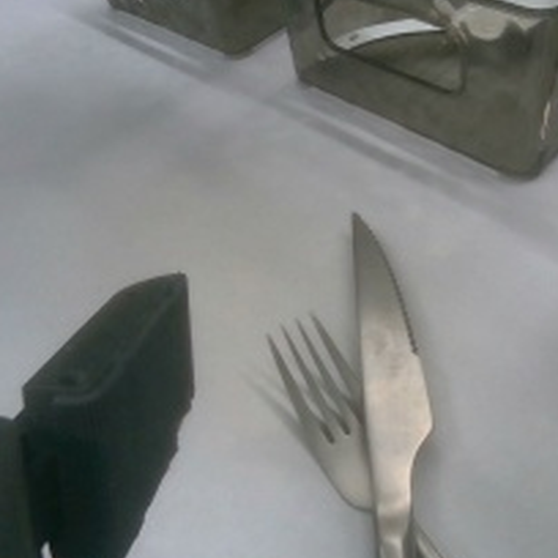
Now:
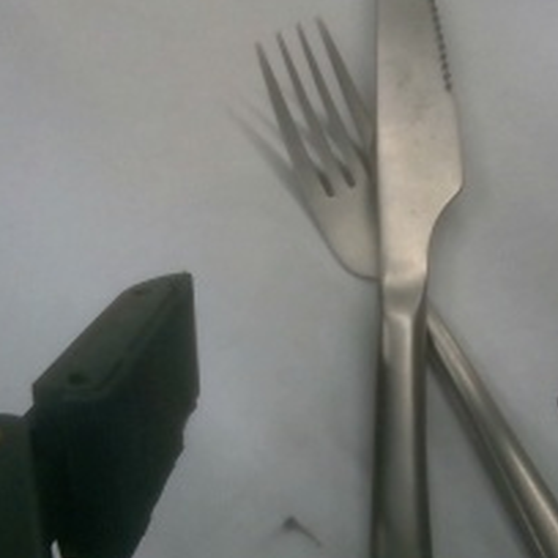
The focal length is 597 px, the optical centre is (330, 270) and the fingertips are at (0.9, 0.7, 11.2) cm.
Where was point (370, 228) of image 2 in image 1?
[364, 467]
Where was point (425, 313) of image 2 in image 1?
[414, 536]
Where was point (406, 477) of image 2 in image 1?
out of view
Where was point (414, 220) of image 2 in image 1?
[398, 458]
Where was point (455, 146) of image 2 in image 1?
[424, 394]
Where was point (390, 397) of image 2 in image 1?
out of view
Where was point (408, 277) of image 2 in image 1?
[397, 506]
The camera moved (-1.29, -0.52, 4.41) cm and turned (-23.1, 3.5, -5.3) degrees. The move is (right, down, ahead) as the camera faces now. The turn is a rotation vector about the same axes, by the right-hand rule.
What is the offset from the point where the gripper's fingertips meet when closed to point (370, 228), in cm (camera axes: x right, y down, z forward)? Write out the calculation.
In image 1: (364, 467)
Lens distortion: small
Without the rotation = (364, 467) rotated by (23.1, -3.5, 5.3) degrees = (320, 220)
Disparity in x = 320 − 370 = -50 px
Pixels from centre = 320 − 330 = -10 px
Depth = (focal length × move right − pixels from centre × move ahead) / disparity = (597 × (-1.29) − (-10) × 4.41) / (-50) = (-770.13 − (-44.1)) / (-50) = -726.03 / (-50) = 14.5 cm
Right of the camera = (x − centre x) × depth / focal length = (370 − 330) × 14.5 / 597 = 1.0 cm
Down from the camera = (y − centre y) × depth / focal length = (228 − 270) × 14.5 / 597 = -1.0 cm
From the fingertips = (right, down, depth) − fingertips = (1.0, -1.0, 14.5) − (0.9, 0.7, 11.2) = (0.1, -1.7, 3.3) cm
Is that point where the fingertips would close? no
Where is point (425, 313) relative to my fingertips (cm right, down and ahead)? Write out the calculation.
In image 1: (414, 536)
Lens distortion: small
Without the rotation = (414, 536) rotated by (23.1, -3.5, 5.3) degrees = (359, 283)
Disparity in x = 359 − 425 = -66 px
Pixels from centre = 359 − 330 = 29 px
Depth = (focal length × move right − pixels from centre × move ahead) / disparity = (597 × (-1.29) − 29 × 4.41) / (-66) = (-770.13 − 127.89) / (-66) = -898.02 / (-66) = 13.6 cm
Right of the camera = (x − centre x) × depth / focal length = (425 − 330) × 13.6 / 597 = 2.2 cm
Down from the camera = (y − centre y) × depth / focal length = (313 − 270) × 13.6 / 597 = 1.0 cm
From the fingertips = (right, down, depth) − fingertips = (2.2, 1.0, 13.6) − (0.9, 0.7, 11.2) = (1.3, 0.3, 2.4) cm
Is that point where the fingertips would close? no
